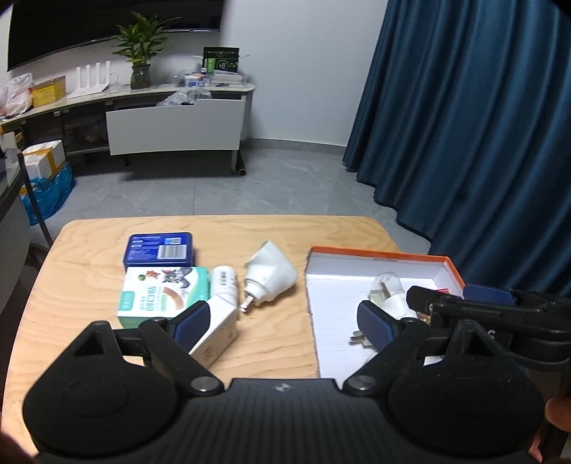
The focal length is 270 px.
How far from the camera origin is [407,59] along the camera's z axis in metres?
0.964

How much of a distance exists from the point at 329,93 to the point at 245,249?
141.3cm

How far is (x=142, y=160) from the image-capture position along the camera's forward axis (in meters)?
1.247

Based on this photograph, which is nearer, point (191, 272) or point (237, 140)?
point (191, 272)

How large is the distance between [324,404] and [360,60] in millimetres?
1697

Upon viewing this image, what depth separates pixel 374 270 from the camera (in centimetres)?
34.3

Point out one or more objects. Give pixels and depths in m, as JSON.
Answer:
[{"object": "blue box", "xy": [159, 248], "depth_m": 0.289}, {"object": "small white bottle", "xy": [224, 284], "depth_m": 0.270}, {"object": "green-and-white carton", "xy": [161, 294], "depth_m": 0.243}, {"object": "wooden table", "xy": [89, 250], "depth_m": 0.301}, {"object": "plain white carton", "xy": [218, 337], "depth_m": 0.212}]

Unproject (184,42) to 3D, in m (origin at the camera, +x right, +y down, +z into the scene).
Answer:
(-0.524, -1.049, 1.012)

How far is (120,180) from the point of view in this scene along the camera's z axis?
109.4cm

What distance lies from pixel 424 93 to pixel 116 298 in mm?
1266

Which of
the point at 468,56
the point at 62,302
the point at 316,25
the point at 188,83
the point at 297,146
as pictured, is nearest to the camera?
the point at 62,302

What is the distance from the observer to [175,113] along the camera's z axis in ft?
2.931

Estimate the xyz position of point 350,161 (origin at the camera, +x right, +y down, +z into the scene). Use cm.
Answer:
(39.2, -49.8, 151.5)

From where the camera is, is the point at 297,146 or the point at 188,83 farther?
the point at 297,146

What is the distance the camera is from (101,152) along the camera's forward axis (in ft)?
4.017

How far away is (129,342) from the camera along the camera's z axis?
8.4 cm

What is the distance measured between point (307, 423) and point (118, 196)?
1.230m

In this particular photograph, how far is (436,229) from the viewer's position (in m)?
1.057
